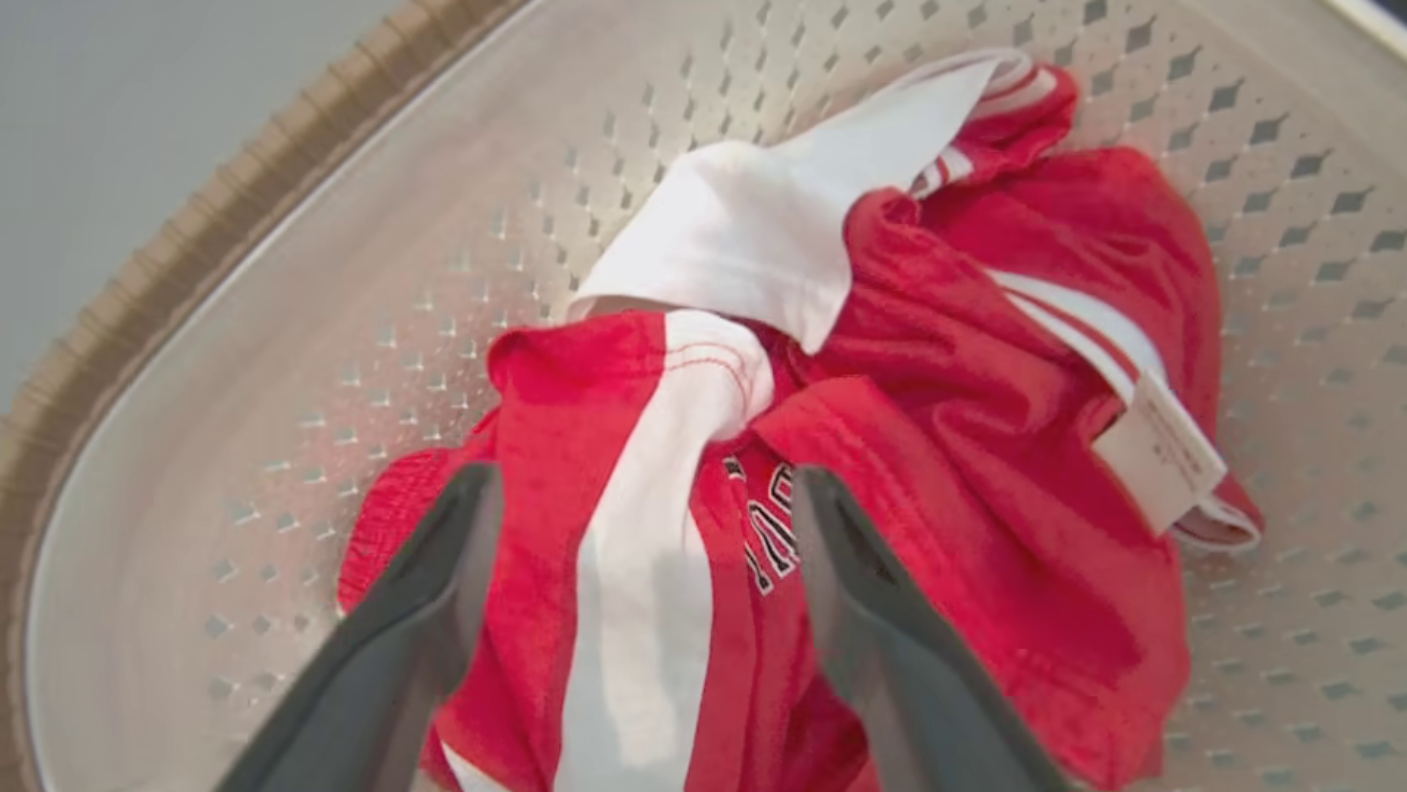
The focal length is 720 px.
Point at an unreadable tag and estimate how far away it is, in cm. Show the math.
Location: (1152, 447)
Edge pixels: (1125, 411), (1194, 505)
Size in pixels = sqrt((1194 - 1125)**2 + (505 - 411)**2) = 117 px
True size ~ 2.5 cm
Depth = focal length * true size / size in pixels = 720 * 2.5 / 117 = 15.4 cm
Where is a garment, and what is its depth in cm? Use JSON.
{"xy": [943, 363], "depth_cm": 17.6}
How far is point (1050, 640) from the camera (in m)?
0.158
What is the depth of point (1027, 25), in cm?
18.2
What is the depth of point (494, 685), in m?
0.190
